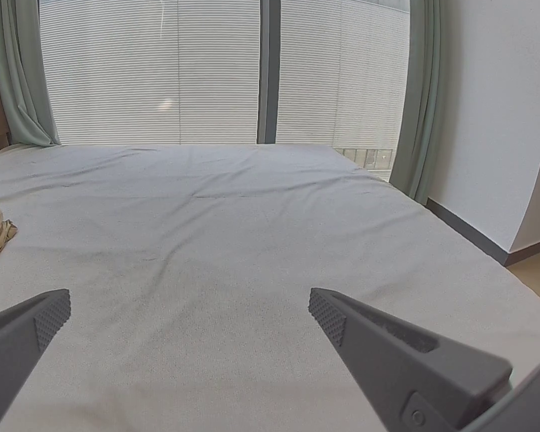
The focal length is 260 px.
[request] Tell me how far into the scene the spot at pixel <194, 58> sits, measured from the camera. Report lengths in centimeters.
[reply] 125.9 centimeters
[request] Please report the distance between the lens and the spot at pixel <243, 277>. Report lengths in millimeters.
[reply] 509 millimeters
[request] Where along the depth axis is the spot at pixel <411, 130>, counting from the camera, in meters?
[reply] 1.598 meters
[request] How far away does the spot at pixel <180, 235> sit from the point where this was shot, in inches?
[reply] 23.5 inches
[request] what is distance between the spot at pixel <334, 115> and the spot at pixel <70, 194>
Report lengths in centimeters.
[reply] 150.8 centimeters
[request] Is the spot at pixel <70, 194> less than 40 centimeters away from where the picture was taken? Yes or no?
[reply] no
